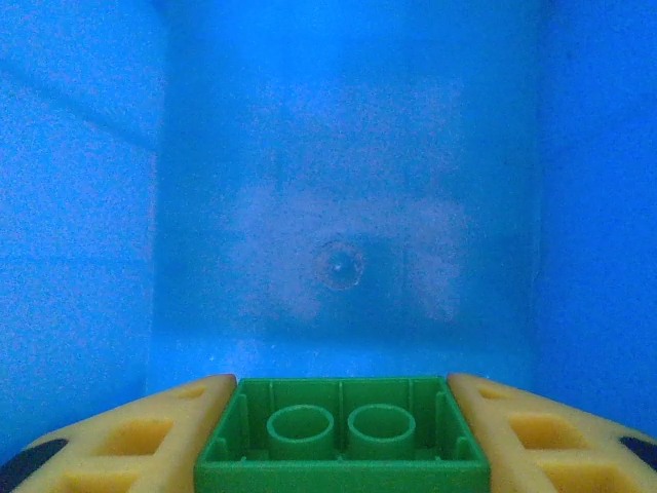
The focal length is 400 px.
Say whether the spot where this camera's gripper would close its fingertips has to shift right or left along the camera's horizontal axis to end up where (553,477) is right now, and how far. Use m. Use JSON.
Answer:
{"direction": "right", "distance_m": 0.029}

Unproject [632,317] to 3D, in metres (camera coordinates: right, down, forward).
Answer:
(0.067, 0.016, 0.089)

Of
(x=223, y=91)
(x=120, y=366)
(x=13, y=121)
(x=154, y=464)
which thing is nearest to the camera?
(x=154, y=464)

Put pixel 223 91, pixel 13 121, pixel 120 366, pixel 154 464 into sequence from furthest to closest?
pixel 223 91
pixel 120 366
pixel 13 121
pixel 154 464

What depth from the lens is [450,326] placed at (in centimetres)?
12.8

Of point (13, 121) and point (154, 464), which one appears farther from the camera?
point (13, 121)

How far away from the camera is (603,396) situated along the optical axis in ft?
0.318

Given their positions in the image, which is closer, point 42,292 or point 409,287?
point 42,292

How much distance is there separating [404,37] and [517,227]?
0.073 meters

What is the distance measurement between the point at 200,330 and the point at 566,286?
0.113 metres

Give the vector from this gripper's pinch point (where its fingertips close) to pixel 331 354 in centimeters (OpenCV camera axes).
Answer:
(-0.2, 0.0, 3.7)

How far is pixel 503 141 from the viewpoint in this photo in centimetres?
13.0

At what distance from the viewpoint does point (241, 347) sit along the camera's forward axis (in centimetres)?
13.2

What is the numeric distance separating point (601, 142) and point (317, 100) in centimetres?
8.3

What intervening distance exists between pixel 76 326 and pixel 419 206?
101 millimetres

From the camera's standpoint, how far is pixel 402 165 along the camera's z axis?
131mm

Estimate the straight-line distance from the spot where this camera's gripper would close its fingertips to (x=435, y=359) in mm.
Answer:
47

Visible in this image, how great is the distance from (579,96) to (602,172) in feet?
0.083

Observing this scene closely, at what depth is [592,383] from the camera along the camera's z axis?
101mm

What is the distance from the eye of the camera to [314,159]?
0.134 metres

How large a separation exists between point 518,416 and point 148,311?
110 millimetres

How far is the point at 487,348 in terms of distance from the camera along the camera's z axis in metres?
0.127

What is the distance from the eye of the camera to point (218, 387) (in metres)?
0.083

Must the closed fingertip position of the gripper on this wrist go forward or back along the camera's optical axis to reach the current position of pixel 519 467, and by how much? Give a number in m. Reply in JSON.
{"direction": "back", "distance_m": 0.037}

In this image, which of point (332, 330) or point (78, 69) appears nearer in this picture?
point (78, 69)

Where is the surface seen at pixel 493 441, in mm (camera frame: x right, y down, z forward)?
(26, 31, 64)

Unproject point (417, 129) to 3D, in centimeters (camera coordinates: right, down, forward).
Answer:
(2.7, -3.8, 13.2)
